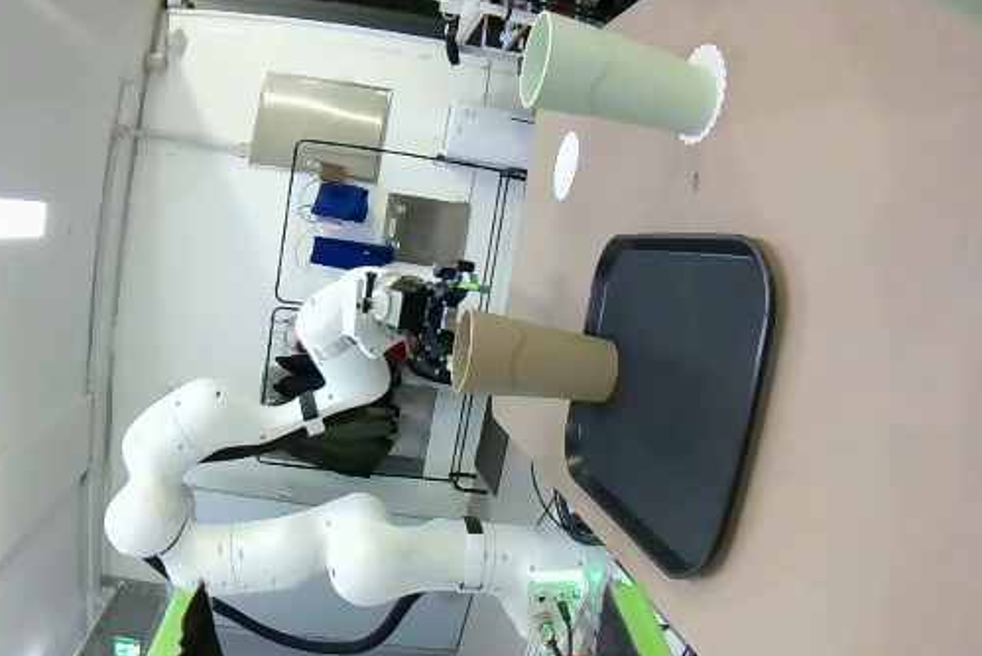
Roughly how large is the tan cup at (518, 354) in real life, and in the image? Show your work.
Physical size ≈ 16.8 cm
Opposite edges: (454, 350), (617, 362)
Size in the image = sqrt((617 - 454)^2 + (362 - 350)^2) = 163 px
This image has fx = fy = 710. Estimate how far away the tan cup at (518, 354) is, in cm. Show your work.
Distance from the camera = focal length * physical size / size in the image = 710 * 16.8 / 163 = 73.2 cm
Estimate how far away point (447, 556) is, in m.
1.006
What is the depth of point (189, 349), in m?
4.453
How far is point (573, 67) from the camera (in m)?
0.503
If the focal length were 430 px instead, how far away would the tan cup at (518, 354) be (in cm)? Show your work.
Distance from the camera = focal length * physical size / size in the image = 430 * 16.8 / 163 = 44.3 cm
